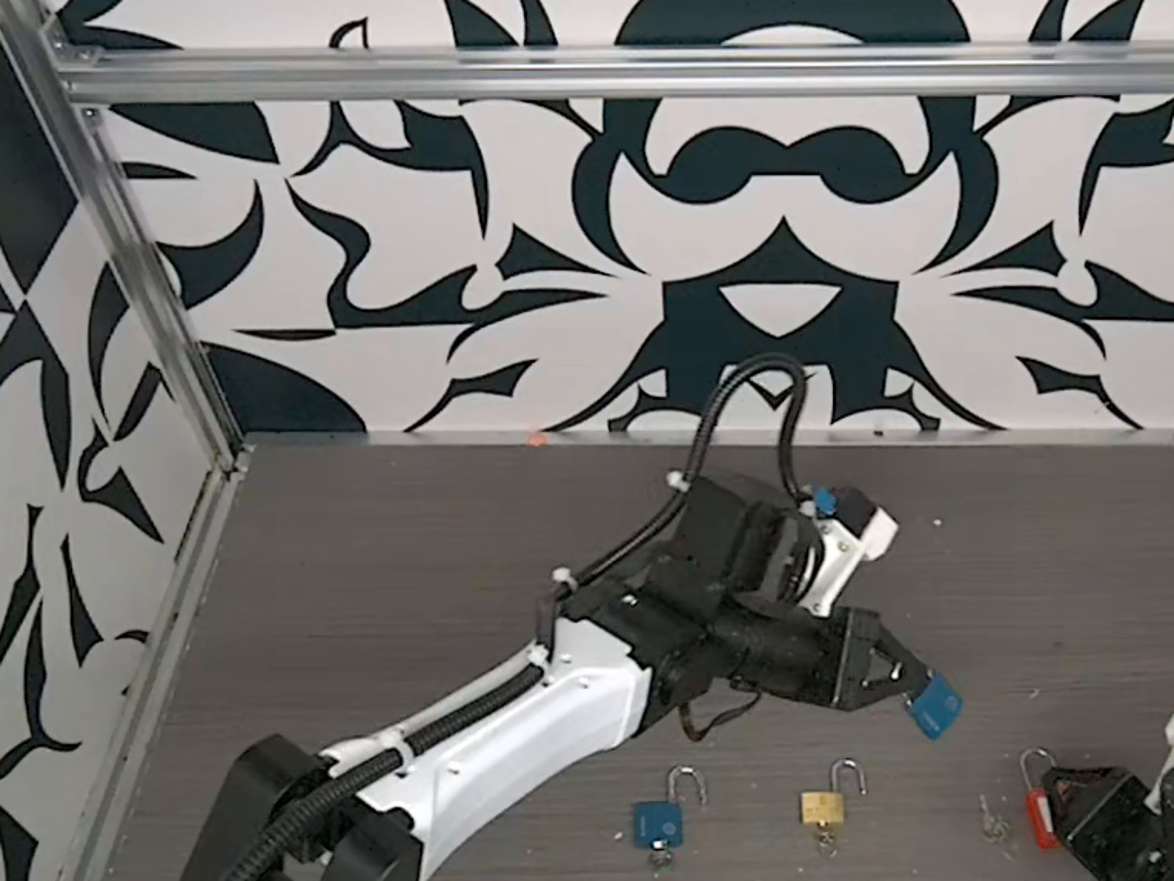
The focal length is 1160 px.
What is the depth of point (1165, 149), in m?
1.03
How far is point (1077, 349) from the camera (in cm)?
121.8
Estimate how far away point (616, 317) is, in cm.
117.0
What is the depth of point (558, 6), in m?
0.93
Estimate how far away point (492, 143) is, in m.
1.03
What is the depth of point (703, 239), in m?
1.10
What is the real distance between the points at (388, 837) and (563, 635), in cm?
17.6
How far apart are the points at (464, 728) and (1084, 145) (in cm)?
79.7
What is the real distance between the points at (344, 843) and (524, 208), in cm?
75.8
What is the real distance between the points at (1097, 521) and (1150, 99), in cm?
41.8
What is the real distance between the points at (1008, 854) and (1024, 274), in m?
0.56
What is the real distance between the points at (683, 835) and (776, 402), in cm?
51.4
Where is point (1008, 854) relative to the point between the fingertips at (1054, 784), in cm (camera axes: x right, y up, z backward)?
-1.9, -6.8, -6.3
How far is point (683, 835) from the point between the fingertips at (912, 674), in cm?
25.2
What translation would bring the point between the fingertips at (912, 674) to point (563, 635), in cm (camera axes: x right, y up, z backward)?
-21.9, 4.0, 20.3
